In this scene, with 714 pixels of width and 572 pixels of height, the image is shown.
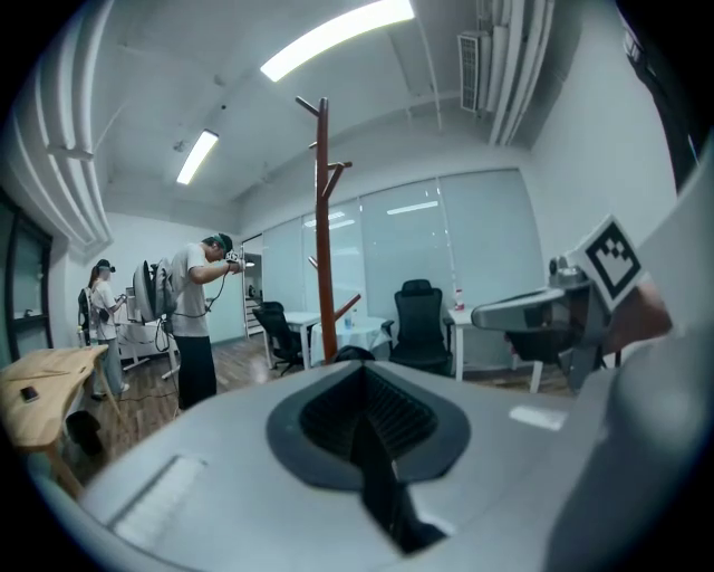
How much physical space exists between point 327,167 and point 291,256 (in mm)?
2706

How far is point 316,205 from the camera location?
389 millimetres

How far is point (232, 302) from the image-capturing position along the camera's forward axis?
11.329 ft

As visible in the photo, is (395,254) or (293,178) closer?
(395,254)

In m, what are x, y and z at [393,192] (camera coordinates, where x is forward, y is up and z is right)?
(2.158, 1.211, 0.493)

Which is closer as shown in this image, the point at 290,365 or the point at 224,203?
the point at 290,365

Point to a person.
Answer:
[196,317]

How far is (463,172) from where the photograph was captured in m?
1.759

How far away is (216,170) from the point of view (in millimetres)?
2310

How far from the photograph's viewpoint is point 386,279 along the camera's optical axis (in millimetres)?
2189

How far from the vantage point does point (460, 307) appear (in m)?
1.552

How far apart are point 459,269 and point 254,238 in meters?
4.127

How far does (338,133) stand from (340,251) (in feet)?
6.802

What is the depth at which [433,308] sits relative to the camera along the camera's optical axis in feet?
5.772

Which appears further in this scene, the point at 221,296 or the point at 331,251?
the point at 221,296

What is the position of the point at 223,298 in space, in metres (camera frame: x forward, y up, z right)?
(3.245, -0.431, -3.056)

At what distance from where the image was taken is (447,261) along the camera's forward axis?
1891 mm

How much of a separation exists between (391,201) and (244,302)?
3.966 meters
